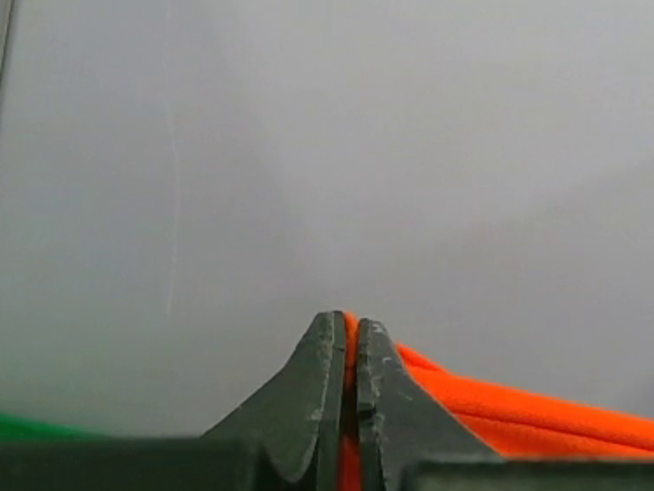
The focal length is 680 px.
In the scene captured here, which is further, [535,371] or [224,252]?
[535,371]

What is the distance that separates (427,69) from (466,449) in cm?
71.3

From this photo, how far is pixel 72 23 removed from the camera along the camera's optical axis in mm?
710

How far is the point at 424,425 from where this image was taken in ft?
0.285

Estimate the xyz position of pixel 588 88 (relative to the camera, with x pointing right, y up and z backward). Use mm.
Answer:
(301, 182, -770)

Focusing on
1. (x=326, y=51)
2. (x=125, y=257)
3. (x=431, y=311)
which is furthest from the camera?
(x=431, y=311)

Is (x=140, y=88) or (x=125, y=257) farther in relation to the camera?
(x=125, y=257)

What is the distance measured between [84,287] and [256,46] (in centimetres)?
34.6

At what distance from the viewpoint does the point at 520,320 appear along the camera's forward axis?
878 mm

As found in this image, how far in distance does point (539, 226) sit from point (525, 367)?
204 mm

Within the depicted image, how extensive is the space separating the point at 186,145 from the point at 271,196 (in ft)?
0.363

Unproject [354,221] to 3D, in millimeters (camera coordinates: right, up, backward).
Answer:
(33, 29, -810)

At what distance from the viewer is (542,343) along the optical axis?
894 mm

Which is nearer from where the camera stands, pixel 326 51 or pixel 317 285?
pixel 326 51

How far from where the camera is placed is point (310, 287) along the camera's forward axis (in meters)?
0.837

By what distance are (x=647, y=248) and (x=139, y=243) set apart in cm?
63.2

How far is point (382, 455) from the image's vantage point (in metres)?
0.077

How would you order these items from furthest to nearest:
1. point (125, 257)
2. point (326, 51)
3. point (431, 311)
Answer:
point (431, 311), point (125, 257), point (326, 51)

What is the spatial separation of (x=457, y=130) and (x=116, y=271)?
0.430m

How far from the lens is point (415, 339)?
0.876 metres

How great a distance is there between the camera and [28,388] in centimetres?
86.3

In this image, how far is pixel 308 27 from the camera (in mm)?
726

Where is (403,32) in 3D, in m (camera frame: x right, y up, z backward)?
(0.082, 0.230, -0.733)
